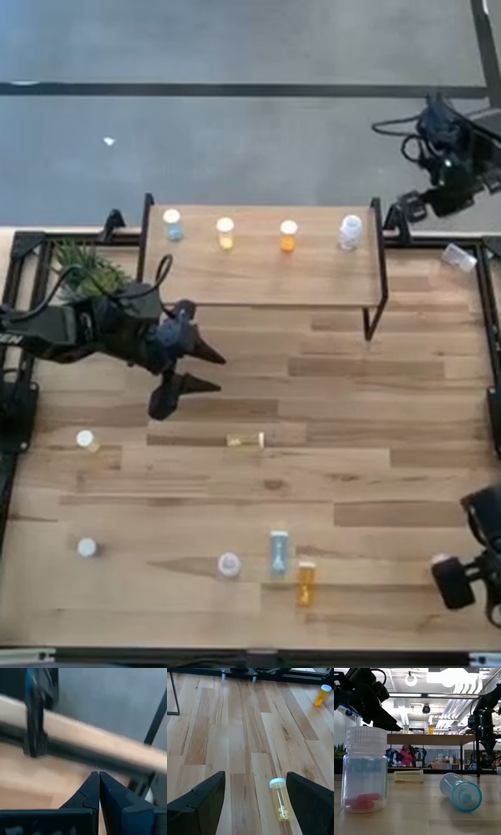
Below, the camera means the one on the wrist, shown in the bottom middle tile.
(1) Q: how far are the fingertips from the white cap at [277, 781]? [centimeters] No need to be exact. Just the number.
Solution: 14
